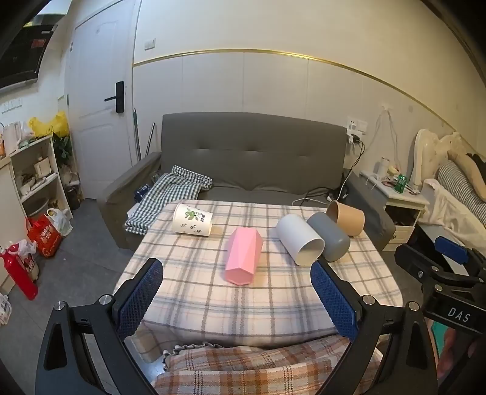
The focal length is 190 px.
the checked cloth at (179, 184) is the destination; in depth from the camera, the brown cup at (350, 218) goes farther
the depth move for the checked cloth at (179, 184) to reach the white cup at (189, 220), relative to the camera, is closer
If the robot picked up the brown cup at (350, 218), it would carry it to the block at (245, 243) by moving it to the left in the frame.
